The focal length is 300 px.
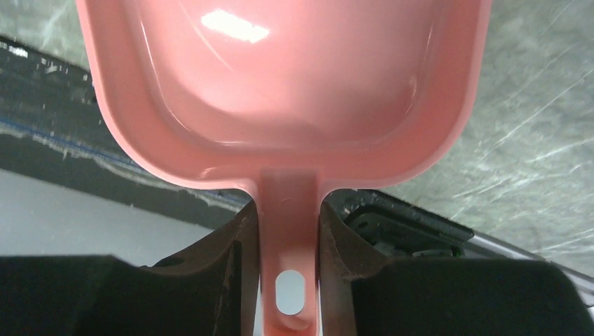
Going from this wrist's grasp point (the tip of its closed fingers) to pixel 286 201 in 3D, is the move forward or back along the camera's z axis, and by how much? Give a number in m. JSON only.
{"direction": "back", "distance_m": 0.026}

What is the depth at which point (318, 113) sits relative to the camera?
145mm

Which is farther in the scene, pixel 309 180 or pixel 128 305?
pixel 309 180

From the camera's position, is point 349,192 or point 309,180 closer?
point 309,180

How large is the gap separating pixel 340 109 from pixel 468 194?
0.504ft

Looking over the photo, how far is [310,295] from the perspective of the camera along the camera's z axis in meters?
0.13

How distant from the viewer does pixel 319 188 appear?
12.3cm

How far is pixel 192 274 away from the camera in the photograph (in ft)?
0.18

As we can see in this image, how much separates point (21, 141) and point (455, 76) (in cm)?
26.6

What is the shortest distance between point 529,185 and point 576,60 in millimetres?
104

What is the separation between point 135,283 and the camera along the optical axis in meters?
0.04

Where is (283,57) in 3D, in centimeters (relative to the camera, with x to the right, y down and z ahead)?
(-0.9, -4.9, 13.8)

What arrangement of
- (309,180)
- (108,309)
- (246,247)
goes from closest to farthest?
(108,309) → (246,247) → (309,180)

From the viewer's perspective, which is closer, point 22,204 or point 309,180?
point 309,180

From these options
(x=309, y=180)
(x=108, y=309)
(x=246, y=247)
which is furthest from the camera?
(x=309, y=180)

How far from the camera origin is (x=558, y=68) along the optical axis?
6.20 inches

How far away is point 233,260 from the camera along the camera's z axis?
3.17 inches

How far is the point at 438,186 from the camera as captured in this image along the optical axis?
0.23 metres

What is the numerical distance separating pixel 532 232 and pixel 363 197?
6.61 inches

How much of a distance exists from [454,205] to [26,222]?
38.5 cm

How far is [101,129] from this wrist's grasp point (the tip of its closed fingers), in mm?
141

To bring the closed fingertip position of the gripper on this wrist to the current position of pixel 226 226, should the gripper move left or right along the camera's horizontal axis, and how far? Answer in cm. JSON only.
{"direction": "left", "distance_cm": 2.1}

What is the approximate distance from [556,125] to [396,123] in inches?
4.69

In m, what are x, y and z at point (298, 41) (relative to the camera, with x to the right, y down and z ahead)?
(-0.002, -0.056, 0.136)

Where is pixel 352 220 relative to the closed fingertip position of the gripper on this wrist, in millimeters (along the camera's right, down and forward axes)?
(47, 26, 103)

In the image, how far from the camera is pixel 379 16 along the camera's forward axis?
133mm

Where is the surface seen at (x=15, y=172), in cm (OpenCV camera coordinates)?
(-21.8, 0.5, 22.8)
